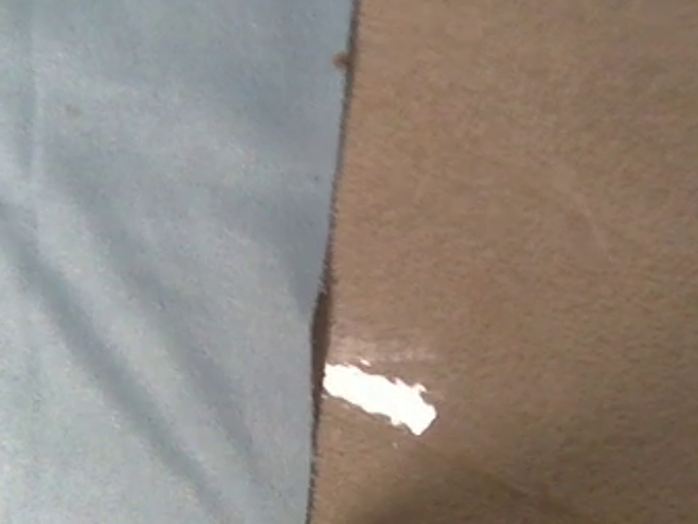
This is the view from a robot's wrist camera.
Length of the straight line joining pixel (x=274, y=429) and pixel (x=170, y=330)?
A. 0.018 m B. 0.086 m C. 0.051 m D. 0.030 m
A.
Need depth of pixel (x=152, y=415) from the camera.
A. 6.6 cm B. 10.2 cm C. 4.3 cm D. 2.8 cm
B.
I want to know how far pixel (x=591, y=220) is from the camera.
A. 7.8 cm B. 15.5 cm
A.
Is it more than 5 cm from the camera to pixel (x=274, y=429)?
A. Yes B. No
A.
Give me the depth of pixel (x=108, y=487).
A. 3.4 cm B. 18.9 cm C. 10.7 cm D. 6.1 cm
C.
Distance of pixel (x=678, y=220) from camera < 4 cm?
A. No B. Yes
A.
